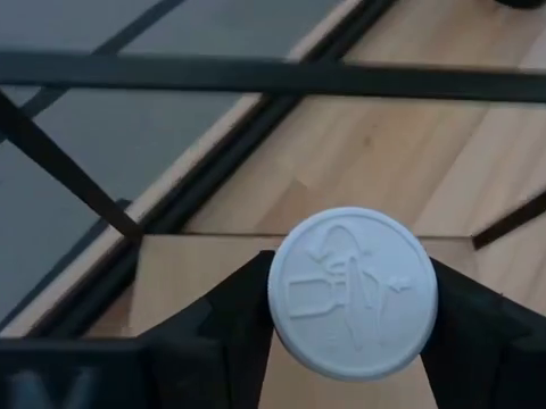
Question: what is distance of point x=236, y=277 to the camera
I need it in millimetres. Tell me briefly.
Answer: From where the picture was taken, point x=236, y=277 is about 85 mm away.

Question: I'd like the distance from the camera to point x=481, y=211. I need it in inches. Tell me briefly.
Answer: The distance from the camera to point x=481, y=211 is 10.5 in.

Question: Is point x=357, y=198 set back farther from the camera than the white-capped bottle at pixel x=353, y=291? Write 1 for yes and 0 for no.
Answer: 1

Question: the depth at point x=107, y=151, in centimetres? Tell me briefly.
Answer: Point x=107, y=151 is at a depth of 121.1 cm.

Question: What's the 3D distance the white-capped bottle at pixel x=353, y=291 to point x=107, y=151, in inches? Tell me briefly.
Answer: The white-capped bottle at pixel x=353, y=291 and point x=107, y=151 are 49.8 in apart.

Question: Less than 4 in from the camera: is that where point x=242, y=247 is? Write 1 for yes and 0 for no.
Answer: 0

